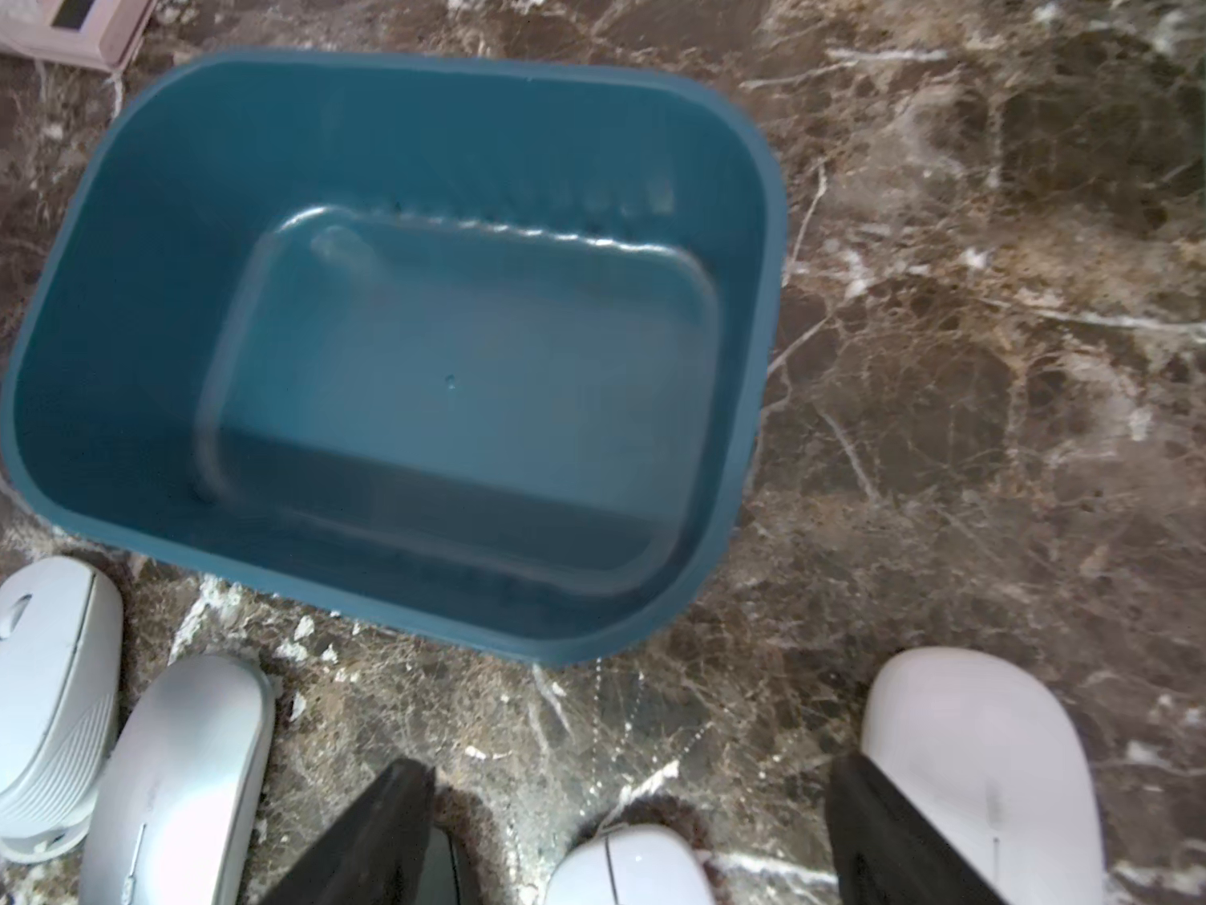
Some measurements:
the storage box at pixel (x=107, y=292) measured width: 16.7 centimeters
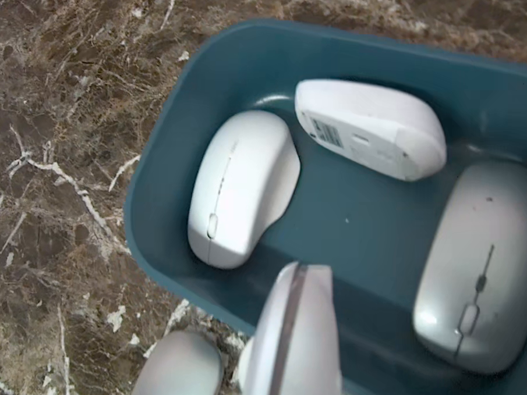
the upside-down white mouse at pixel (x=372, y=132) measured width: 5.1 centimeters
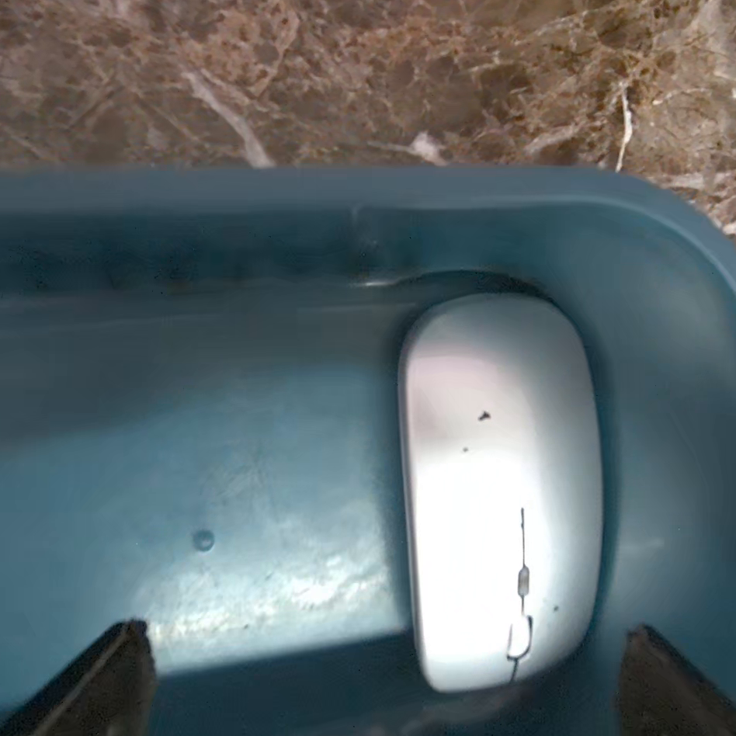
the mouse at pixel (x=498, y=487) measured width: 5.5 centimeters
